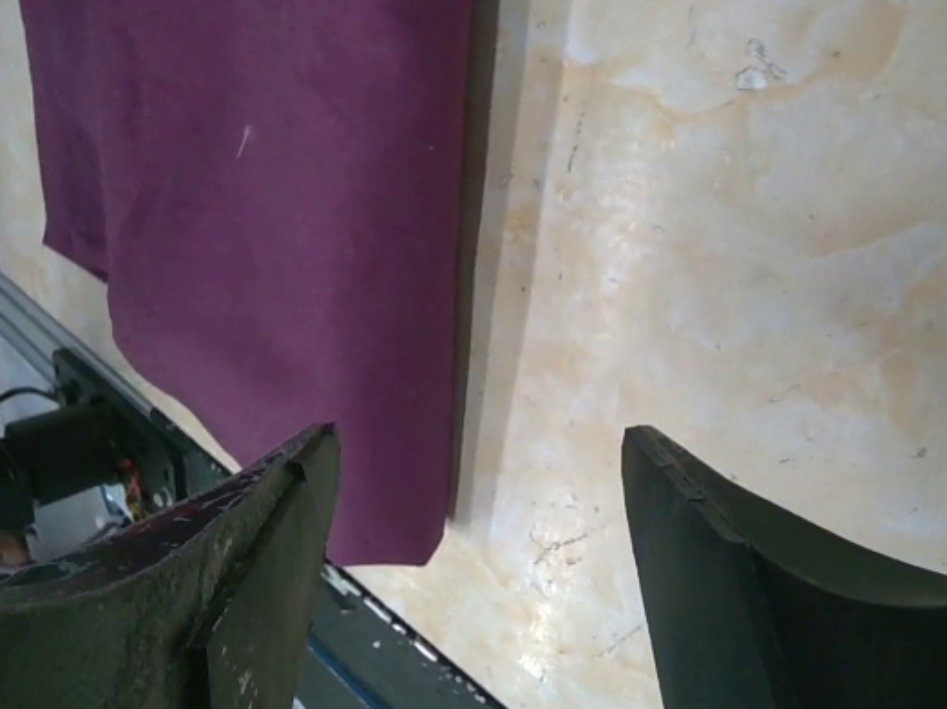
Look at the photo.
> Estimate the left/right move needed to align the gripper with the purple cloth at pixel x=248, y=60.
a: 7.2 centimetres right b: 7.2 centimetres left
b
> In the approach direction, what's the distance between the fingertips and the purple cloth at pixel x=248, y=60?
a: 20.4 centimetres b: 12.1 centimetres
b
